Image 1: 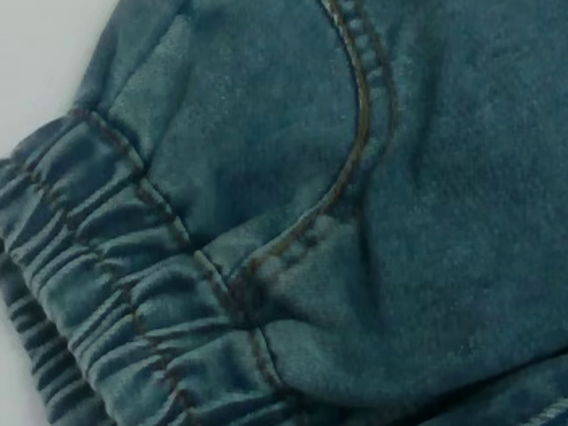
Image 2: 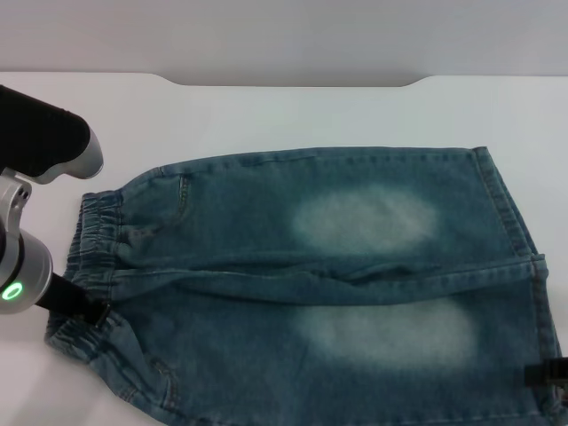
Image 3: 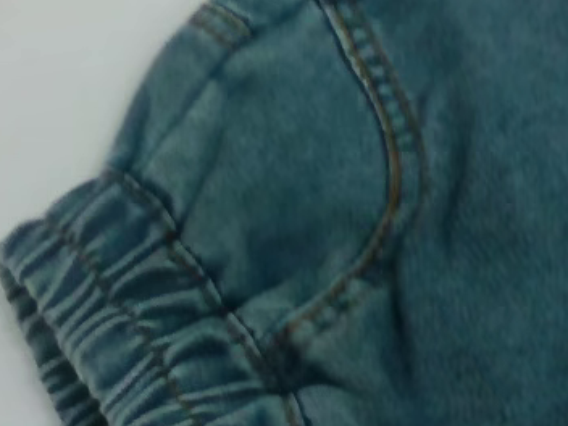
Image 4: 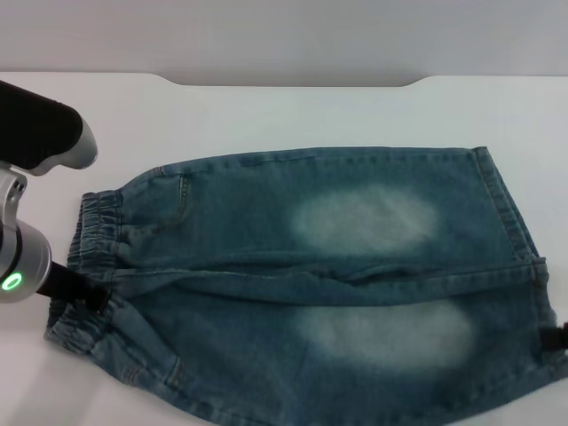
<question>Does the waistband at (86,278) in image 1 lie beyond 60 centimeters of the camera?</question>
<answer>No</answer>
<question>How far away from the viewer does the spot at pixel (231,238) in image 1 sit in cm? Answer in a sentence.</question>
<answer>The estimated depth of the spot at pixel (231,238) in image 1 from the camera is 25.9 centimeters.</answer>
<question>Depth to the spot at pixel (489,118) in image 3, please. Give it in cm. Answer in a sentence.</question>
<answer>The camera depth at the spot at pixel (489,118) in image 3 is 28.7 centimeters.</answer>
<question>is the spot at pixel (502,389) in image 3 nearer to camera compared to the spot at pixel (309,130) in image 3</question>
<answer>Yes</answer>
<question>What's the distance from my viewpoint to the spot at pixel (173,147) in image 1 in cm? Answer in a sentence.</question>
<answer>In camera coordinates, the spot at pixel (173,147) in image 1 has a depth of 26.8 centimeters.</answer>
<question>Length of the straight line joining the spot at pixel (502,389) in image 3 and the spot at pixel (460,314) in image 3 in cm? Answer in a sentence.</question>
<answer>As the crow flies, the spot at pixel (502,389) in image 3 to the spot at pixel (460,314) in image 3 is 2.4 centimeters.</answer>
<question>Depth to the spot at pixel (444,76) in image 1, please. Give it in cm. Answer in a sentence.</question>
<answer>From where the picture was taken, the spot at pixel (444,76) in image 1 is about 28.2 centimeters away.</answer>
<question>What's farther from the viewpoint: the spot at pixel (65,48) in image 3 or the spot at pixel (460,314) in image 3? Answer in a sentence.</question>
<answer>Between the spot at pixel (65,48) in image 3 and the spot at pixel (460,314) in image 3, the one lying at greater depth is the spot at pixel (65,48) in image 3.</answer>
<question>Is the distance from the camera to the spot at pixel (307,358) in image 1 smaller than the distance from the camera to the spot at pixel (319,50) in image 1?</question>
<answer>Yes</answer>
